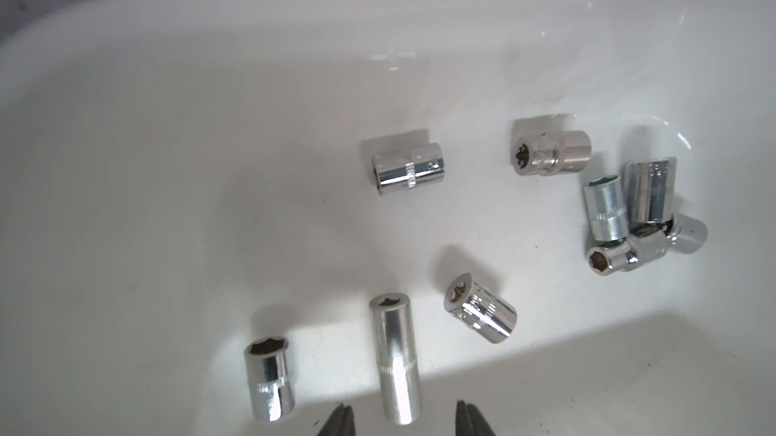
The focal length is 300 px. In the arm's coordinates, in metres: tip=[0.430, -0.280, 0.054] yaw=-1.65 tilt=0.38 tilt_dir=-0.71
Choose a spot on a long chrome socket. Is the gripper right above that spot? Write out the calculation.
Long chrome socket: pixel (390, 305)
Where the gripper would land: (393, 376)
Offset right in the image ~ -0.001 m
Offset up in the image ~ 0.029 m
Image right, in the arm's axes = (cos(yaw), sin(yaw)) = (cos(-1.65), sin(-1.65)) = (-0.079, -0.997)
Image up, in the arm's axes = (-sin(yaw), cos(yaw)) = (0.997, -0.079)
Move = offset right * image right + offset up * image up = -0.001 * (-0.079, -0.997) + 0.029 * (0.997, -0.079) = (0.029, -0.001) m
Target = tip + move = (0.430, -0.280) + (0.029, -0.001) = (0.459, -0.281) m
Length of the move = sqrt(0.029**2 + (-0.001)**2) = 0.029 m
Lined up (within 0.02 m)? 0.029 >= 0.02, so no
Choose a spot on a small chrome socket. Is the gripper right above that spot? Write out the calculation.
Small chrome socket: pixel (404, 169)
Where the gripper would land: (393, 376)
Offset right in the image ~ 0.004 m
Offset up in the image ~ 0.076 m
Image right, in the arm's axes = (cos(yaw), sin(yaw)) = (cos(-1.65), sin(-1.65)) = (-0.079, -0.997)
Image up, in the arm's axes = (-sin(yaw), cos(yaw)) = (0.997, -0.079)
Move = offset right * image right + offset up * image up = 0.004 * (-0.079, -0.997) + 0.076 * (0.997, -0.079) = (0.075, -0.010) m
Target = tip + move = (0.430, -0.280) + (0.075, -0.010) = (0.505, -0.290) m
Length of the move = sqrt(0.075**2 + (-0.010)**2) = 0.076 m
Lined up (within 0.02 m)? 0.076 >= 0.02, so no
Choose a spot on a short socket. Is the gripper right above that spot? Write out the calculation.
Short socket: pixel (471, 302)
Where the gripper would land: (393, 376)
Offset right in the image ~ 0.030 m
Offset up in the image ~ 0.029 m
Image right, in the arm's axes = (cos(yaw), sin(yaw)) = (cos(-1.65), sin(-1.65)) = (-0.079, -0.997)
Image up, in the arm's axes = (-sin(yaw), cos(yaw)) = (0.997, -0.079)
Move = offset right * image right + offset up * image up = 0.030 * (-0.079, -0.997) + 0.029 * (0.997, -0.079) = (0.027, -0.032) m
Target = tip + move = (0.430, -0.280) + (0.027, -0.032) = (0.457, -0.312) m
Length of the move = sqrt(0.027**2 + (-0.032)**2) = 0.042 m
Lined up (within 0.02 m)? 0.042 >= 0.02, so no
